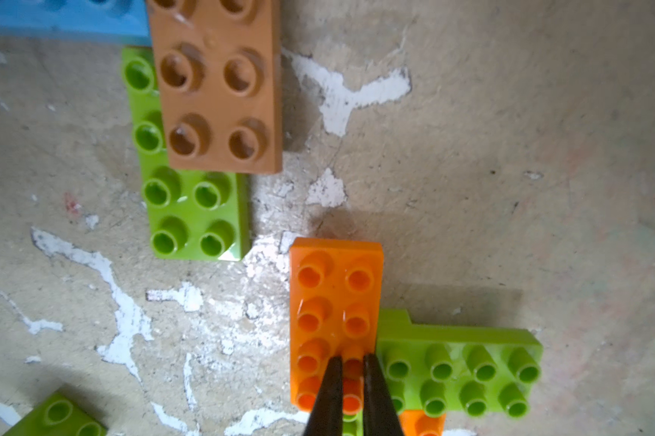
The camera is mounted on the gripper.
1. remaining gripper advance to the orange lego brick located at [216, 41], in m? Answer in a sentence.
Measured along the approach axis, the fingertips are short of the orange lego brick located at [216, 41] by 0.016 m.
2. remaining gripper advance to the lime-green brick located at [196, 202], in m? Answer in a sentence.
Measured along the approach axis, the fingertips are short of the lime-green brick located at [196, 202] by 0.014 m.
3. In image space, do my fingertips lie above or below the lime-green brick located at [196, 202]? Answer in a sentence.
The fingertips appear below the lime-green brick located at [196, 202] in the camera image.
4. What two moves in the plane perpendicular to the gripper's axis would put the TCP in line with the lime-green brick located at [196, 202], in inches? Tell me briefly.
Move 2.0 in to the left and 2.3 in up.
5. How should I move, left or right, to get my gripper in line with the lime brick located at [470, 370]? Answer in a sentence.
In this image, the lime brick located at [470, 370] sits on the gripper's right.
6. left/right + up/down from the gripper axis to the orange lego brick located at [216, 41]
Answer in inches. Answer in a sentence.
Move the gripper 1.4 in to the left and 3.9 in up.
